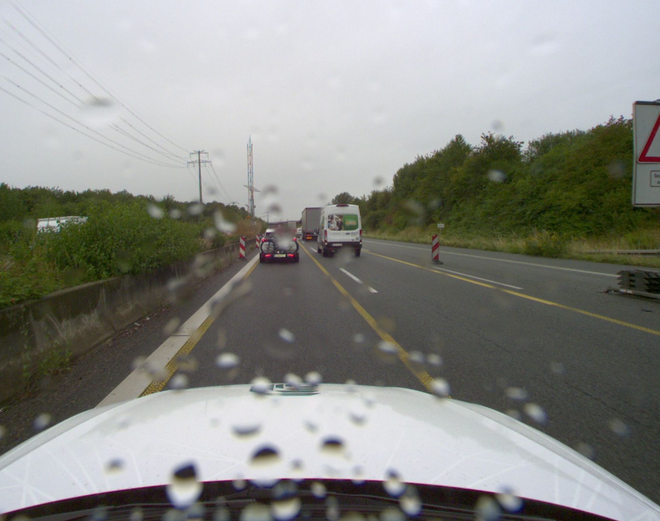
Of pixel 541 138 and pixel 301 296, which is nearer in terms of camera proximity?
pixel 301 296

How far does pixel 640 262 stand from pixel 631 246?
491 centimetres

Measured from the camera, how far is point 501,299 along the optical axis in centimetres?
904

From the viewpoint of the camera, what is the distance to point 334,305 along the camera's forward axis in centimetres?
843

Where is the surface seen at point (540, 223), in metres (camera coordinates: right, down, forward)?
(13.24, -2.47, 28.37)

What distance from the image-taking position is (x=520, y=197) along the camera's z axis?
32727 mm

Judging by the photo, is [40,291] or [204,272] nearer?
[40,291]

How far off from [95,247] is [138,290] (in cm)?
110

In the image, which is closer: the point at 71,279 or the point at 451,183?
the point at 71,279

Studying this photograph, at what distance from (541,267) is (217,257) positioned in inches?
447

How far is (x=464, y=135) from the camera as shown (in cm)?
5143

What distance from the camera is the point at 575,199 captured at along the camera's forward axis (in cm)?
2571

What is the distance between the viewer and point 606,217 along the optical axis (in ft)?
78.3

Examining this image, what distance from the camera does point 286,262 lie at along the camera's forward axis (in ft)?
62.0

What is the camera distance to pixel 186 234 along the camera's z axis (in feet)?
32.7

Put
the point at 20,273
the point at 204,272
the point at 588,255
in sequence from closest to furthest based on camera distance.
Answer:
the point at 20,273 < the point at 204,272 < the point at 588,255

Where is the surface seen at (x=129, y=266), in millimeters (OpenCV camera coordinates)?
(-3398, 100, 6703)

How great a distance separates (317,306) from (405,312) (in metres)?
1.69

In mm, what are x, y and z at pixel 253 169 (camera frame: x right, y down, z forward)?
(-9062, -10471, 47282)

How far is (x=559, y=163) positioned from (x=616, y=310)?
27.3 meters

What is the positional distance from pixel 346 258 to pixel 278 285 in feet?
33.0

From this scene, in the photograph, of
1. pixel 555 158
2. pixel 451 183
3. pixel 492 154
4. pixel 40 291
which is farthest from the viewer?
pixel 451 183

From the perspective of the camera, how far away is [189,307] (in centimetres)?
798
